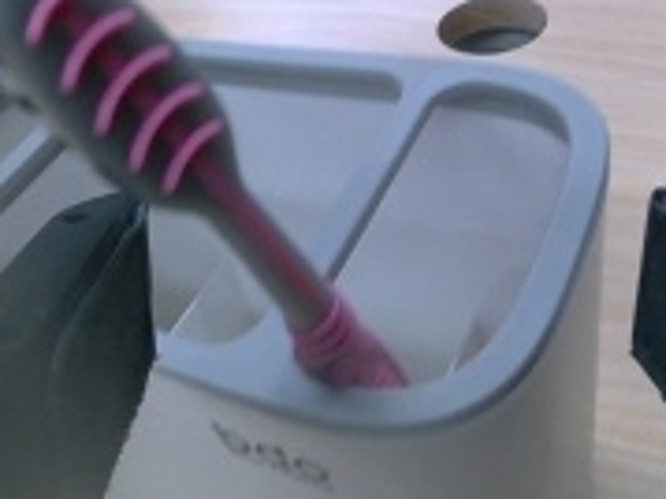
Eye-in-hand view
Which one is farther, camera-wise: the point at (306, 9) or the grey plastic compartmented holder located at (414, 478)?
The point at (306, 9).
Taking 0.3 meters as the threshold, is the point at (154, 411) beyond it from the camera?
Nope.
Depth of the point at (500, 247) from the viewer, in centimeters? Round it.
18 centimeters.
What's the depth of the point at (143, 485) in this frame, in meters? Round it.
0.19 meters.
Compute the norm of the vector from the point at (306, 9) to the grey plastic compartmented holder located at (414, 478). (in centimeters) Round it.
33 centimeters.
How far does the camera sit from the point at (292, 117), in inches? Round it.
7 inches.
